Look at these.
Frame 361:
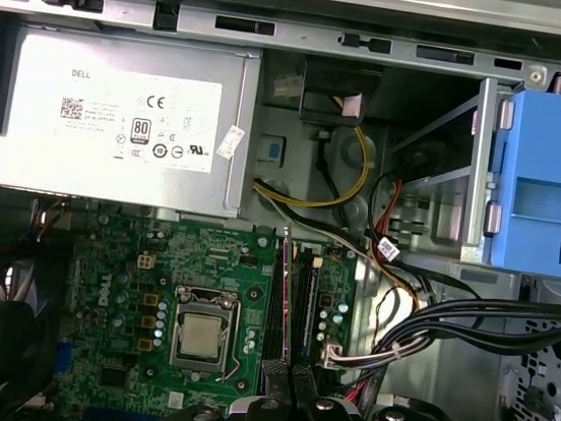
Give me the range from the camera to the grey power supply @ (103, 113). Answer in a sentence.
The estimated depth of the grey power supply @ (103, 113) from the camera is 187 millimeters.
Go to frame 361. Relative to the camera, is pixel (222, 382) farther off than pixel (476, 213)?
Yes.
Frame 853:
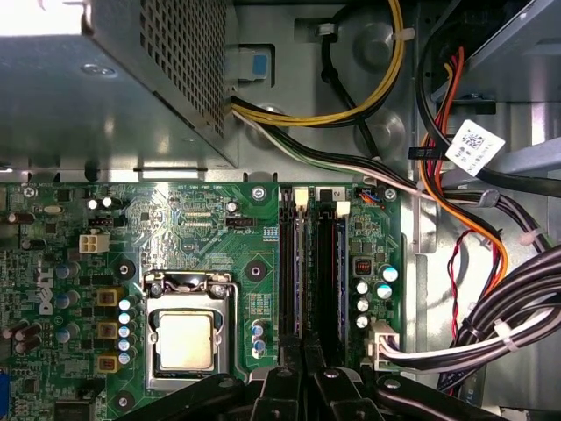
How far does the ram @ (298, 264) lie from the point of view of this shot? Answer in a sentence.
From the lens, the ram @ (298, 264) is about 185 millimeters away.
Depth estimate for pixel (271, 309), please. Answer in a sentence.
The estimated depth of pixel (271, 309) from the camera is 192 millimeters.
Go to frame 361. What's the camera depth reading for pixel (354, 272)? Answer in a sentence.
The estimated depth of pixel (354, 272) from the camera is 332 millimeters.
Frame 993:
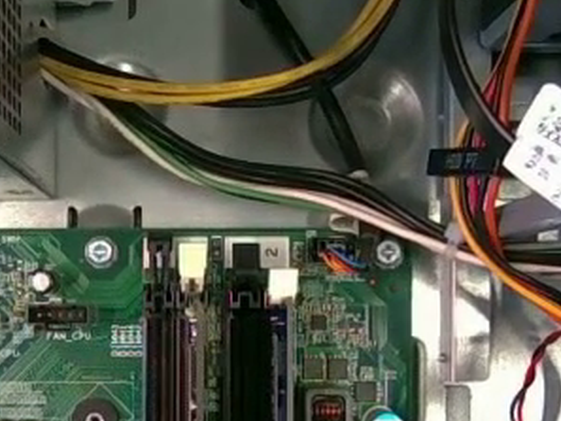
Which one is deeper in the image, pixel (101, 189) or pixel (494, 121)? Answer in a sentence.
Of pixel (494, 121) and pixel (101, 189), the more remote from the camera is pixel (101, 189).
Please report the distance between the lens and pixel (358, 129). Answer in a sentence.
The depth of pixel (358, 129) is 208 millimeters.
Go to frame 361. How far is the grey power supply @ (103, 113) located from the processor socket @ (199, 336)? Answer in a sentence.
Taking depth into account, the grey power supply @ (103, 113) and the processor socket @ (199, 336) are 198 millimeters apart.
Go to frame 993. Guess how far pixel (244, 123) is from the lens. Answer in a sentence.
The estimated depth of pixel (244, 123) from the camera is 202 millimeters.
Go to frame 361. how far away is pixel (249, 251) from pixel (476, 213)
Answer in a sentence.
The real-world distance between pixel (476, 213) and pixel (249, 251) is approximately 186 millimeters.
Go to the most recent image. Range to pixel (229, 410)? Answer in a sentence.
Measured from the camera, pixel (229, 410) is 177 millimeters away.
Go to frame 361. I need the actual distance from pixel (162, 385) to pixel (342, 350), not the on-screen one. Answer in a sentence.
The estimated distance from pixel (342, 350) to pixel (162, 385) is 149 millimeters.
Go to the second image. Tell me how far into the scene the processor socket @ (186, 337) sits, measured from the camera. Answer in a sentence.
The distance from the camera to the processor socket @ (186, 337) is 188 millimeters.
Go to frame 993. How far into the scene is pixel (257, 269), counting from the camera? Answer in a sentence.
The camera is separated from pixel (257, 269) by 185 millimeters.
